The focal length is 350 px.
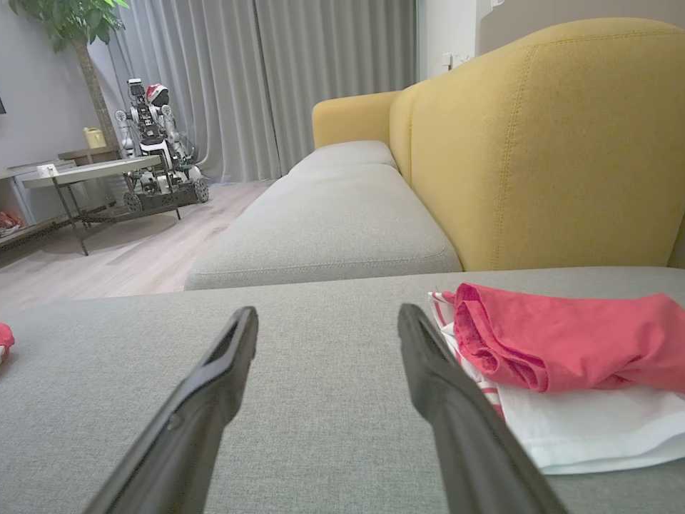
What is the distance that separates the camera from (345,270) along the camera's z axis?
65.6 cm

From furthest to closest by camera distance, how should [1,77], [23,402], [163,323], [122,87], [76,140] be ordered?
1. [122,87]
2. [76,140]
3. [1,77]
4. [163,323]
5. [23,402]

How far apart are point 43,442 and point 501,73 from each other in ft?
2.341

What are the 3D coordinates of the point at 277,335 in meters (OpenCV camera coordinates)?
(-0.067, 0.082, 0.370)

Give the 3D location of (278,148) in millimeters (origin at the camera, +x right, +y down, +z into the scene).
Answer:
(-637, -1078, 3535)

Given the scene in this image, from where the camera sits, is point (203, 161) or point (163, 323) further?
point (203, 161)

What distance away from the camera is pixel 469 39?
170.2 centimetres

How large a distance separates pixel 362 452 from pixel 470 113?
617mm

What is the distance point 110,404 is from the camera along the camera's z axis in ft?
0.980

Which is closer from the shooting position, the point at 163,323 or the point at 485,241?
the point at 163,323

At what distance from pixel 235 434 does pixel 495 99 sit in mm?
576

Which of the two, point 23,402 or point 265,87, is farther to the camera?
point 265,87

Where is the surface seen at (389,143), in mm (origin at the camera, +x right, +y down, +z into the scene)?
(341, -829, 2628)

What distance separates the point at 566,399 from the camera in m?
0.247

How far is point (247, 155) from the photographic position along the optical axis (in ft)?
11.690

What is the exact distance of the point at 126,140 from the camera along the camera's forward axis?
261.1cm

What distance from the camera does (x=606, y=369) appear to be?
9.16 inches

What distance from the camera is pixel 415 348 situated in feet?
0.299

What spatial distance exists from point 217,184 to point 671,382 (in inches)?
148.15

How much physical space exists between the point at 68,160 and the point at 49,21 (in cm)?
113.0

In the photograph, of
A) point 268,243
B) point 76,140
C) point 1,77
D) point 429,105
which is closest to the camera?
point 268,243

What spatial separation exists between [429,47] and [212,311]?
2.708 m

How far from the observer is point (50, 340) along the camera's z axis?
41.6 cm
